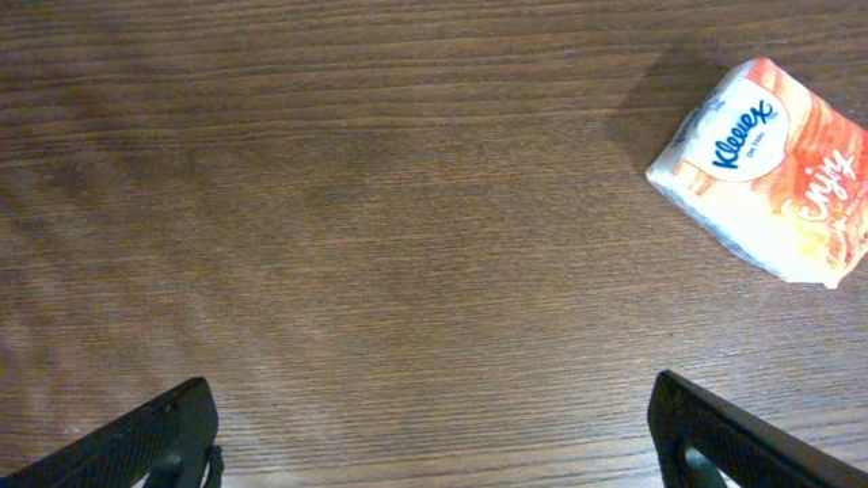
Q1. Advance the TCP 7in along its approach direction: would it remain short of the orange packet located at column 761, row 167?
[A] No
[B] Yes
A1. A

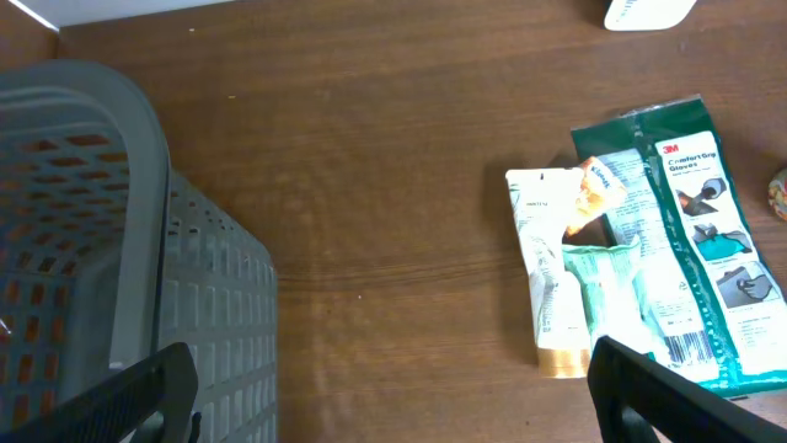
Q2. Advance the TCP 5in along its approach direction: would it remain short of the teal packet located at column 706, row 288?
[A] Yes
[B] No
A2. A

